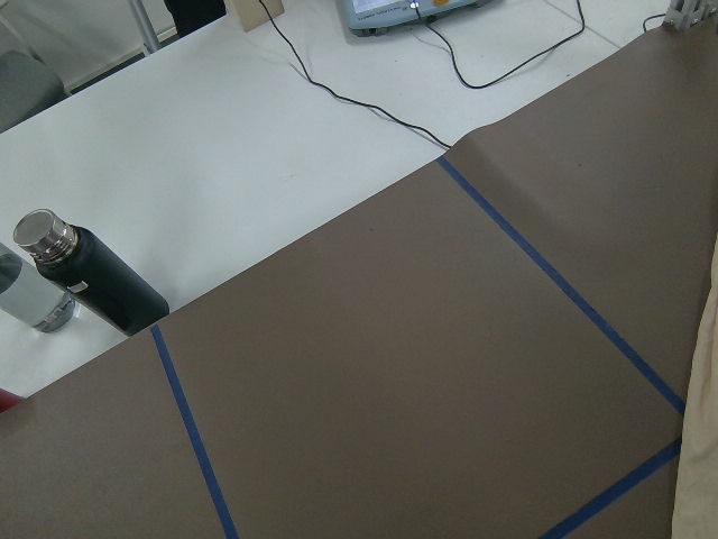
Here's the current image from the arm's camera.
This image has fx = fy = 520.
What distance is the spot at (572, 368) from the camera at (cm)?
49.4 cm
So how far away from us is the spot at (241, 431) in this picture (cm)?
52.3 cm
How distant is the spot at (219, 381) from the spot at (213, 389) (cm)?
1.0 cm
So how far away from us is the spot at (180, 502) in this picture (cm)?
50.0 cm
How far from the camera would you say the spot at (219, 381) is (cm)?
55.6 cm
